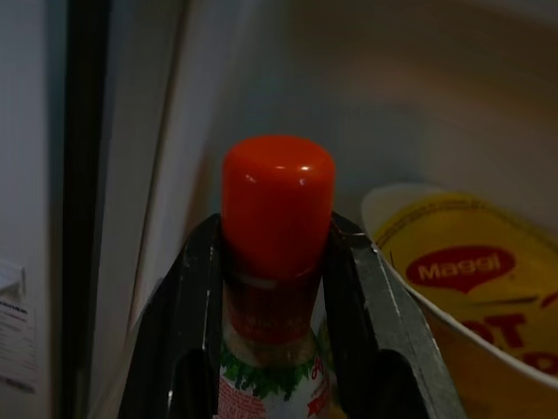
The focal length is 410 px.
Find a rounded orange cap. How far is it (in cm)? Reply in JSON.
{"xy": [278, 178], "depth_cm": 7.7}
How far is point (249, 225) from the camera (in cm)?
8.2
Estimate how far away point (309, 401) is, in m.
0.100
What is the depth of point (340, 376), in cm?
7.9
